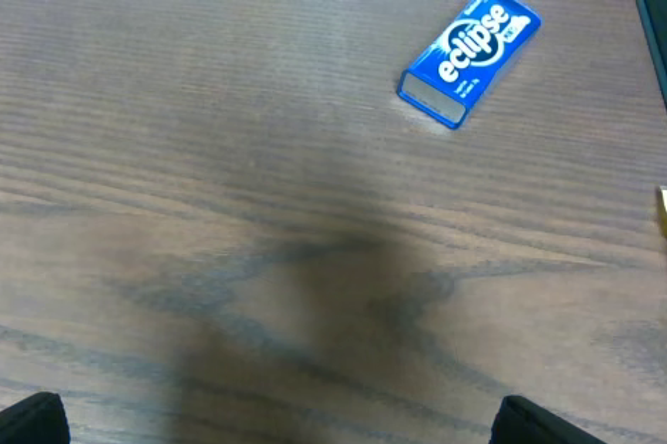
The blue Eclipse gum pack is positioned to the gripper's right.
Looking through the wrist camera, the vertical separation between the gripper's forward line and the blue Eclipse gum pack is 5 centimetres up.
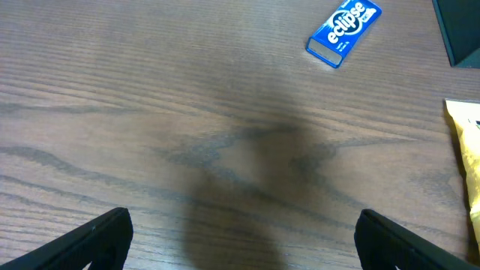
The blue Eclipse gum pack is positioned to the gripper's right.
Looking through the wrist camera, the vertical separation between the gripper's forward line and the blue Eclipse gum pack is 5 centimetres up.
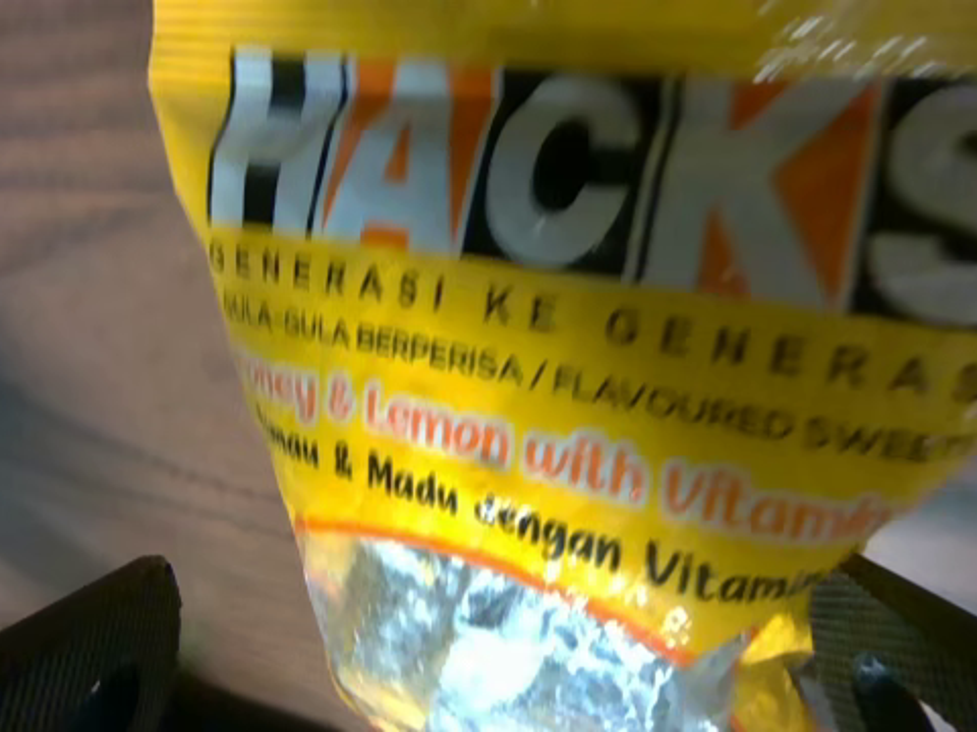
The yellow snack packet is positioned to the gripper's right.
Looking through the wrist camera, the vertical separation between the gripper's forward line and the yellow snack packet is 6 centimetres up.
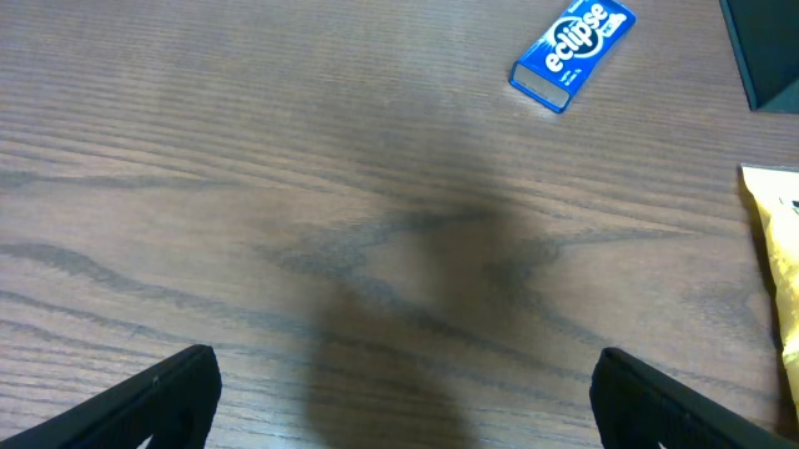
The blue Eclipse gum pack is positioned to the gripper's right.
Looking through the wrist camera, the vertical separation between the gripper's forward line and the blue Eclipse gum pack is 5 centimetres up.
